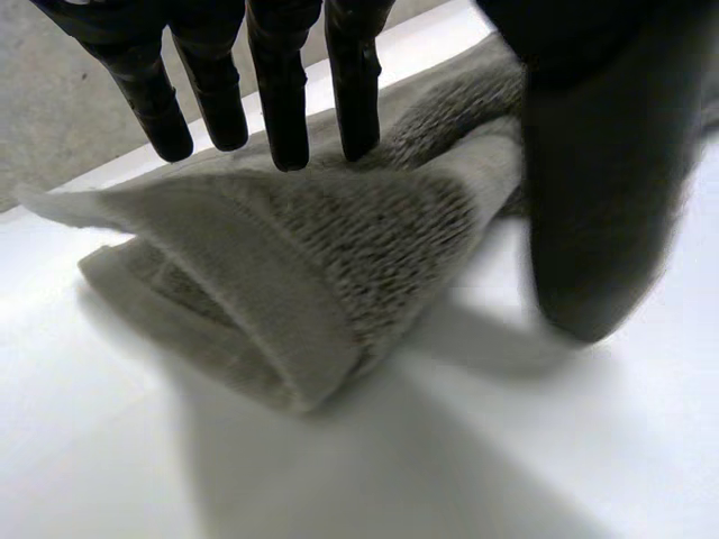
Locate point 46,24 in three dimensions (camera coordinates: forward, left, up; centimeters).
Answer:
(50.8, 36.4, 29.0)

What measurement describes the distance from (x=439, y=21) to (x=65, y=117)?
1.768ft

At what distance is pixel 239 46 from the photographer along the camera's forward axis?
2.036ft

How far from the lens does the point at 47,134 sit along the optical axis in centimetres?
54.2

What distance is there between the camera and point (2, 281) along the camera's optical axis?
303 millimetres

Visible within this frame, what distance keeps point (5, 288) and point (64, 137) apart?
0.34m

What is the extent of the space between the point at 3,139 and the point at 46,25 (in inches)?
5.64

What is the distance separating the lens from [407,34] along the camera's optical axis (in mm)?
658

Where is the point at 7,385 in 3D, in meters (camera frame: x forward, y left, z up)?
(0.221, 0.179, -0.057)

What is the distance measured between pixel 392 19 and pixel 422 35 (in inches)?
5.50

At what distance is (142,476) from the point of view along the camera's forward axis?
0.17 meters

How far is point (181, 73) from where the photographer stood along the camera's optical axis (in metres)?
0.59

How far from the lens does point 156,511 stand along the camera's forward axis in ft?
0.53

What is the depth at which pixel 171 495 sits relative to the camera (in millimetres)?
163

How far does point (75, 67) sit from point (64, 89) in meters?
0.03

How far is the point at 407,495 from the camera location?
0.14m

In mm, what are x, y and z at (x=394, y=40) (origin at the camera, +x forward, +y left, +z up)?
(648, -51, 343)
